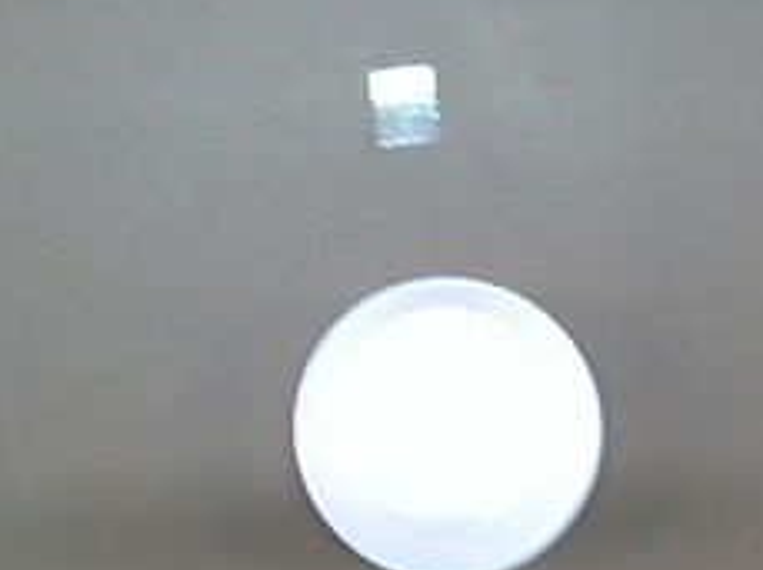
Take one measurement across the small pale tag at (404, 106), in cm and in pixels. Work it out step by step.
Physical size ≈ 3.2 cm
Edges: (401, 68), (408, 148)
Apparent size = sqrt((408 - 401)^2 + (148 - 68)^2) = 80 px
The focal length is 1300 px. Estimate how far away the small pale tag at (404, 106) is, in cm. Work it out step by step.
Depth = focal length * physical size / apparent size = 1300 * 3.2 / 80 = 52.0 cm
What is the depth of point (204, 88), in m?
0.523
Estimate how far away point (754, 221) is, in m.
0.543
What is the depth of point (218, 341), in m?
0.542
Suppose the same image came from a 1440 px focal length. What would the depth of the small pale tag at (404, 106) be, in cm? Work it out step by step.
Depth = focal length * physical size / apparent size = 1440 * 3.2 / 80 = 57.6 cm
